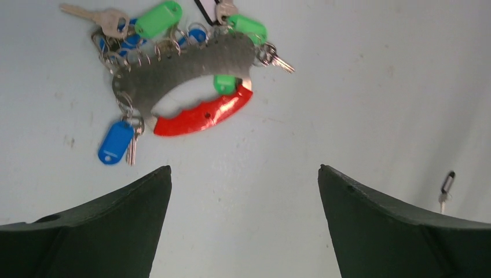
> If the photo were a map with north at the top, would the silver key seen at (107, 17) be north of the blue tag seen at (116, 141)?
yes
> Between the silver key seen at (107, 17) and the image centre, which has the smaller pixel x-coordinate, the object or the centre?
the object
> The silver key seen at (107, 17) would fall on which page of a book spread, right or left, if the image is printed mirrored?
right
